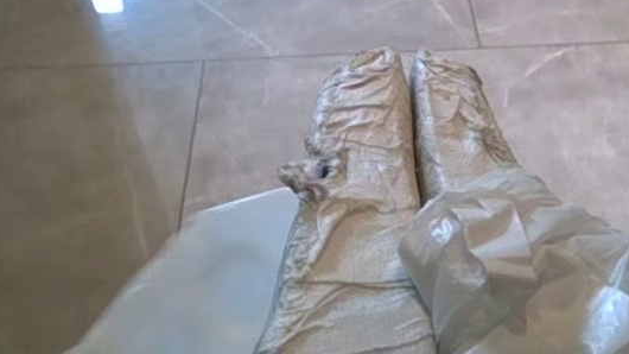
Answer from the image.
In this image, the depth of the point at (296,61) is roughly 113.6cm.
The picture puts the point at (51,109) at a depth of 109.4cm.
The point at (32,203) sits 98.4cm from the camera.
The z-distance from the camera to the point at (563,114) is 103.2cm.
